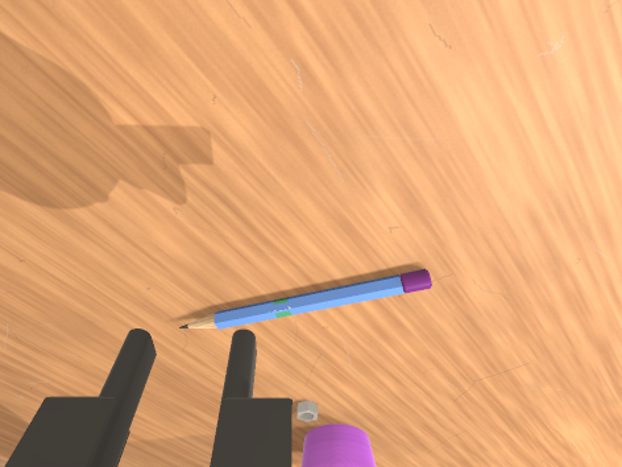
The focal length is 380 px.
The nut near column 307, row 410 has a depth from the camera of 23.8cm.
From the camera's viewpoint, the closer of the pencil near column 316, row 300 and point column 297, row 50 is point column 297, row 50.
The z-distance from the camera to point column 403, row 424 is 26.1cm.
A string stretched from the pencil near column 316, row 300 to the nut near column 307, row 410 would measure 10.1cm.
The 3D distance between point column 461, row 424 and point column 403, row 424 comes to 3.8cm.
The estimated distance from point column 144, row 63 to point column 446, row 32 is 9.7cm.
In this image, the depth of point column 446, row 32 is roughly 11.9cm.
Point column 298, row 317 is at a depth of 19.6cm.
